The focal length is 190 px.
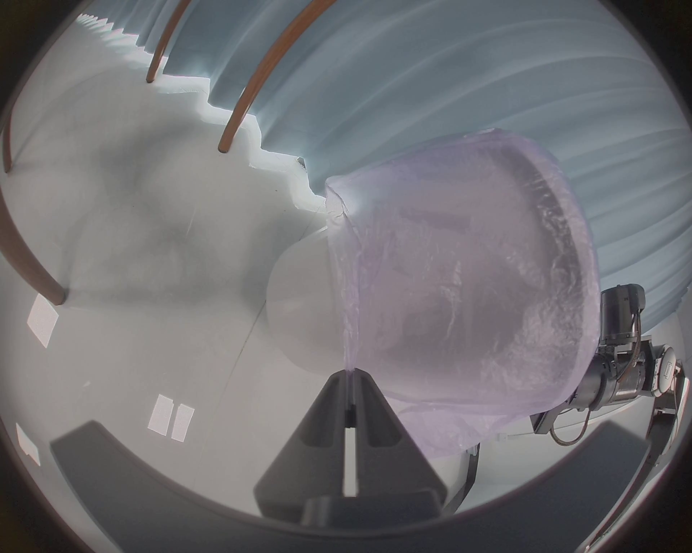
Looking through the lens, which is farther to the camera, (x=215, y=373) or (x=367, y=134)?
(x=367, y=134)

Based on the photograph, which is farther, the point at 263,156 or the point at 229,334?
the point at 263,156

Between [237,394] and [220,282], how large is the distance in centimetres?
20.0

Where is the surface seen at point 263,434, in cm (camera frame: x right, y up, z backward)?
(-15.0, -28.6, -26.1)

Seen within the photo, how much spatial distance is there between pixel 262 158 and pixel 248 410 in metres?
0.589

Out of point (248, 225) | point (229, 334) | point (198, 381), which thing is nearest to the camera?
point (198, 381)

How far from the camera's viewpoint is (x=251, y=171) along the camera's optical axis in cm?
39.8

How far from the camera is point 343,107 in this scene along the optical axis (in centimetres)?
34.5

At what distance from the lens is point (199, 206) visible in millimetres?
291

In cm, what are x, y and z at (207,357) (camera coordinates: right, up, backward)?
(-22.3, -13.0, -24.4)

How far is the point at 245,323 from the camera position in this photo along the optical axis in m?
0.313

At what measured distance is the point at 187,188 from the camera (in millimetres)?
278

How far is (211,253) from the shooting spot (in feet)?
0.968

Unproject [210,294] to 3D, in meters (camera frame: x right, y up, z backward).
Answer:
(-0.235, -0.030, -0.280)

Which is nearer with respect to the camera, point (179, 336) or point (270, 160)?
point (179, 336)

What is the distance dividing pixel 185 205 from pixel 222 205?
0.246ft

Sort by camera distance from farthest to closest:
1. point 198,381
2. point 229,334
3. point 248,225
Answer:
point 248,225
point 229,334
point 198,381

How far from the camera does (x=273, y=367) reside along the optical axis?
1.066 feet

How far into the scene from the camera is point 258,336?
324mm

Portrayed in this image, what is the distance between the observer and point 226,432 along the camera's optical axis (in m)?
0.222

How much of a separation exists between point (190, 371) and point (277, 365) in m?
0.159

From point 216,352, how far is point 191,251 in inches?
7.03

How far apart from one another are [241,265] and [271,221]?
13.5cm
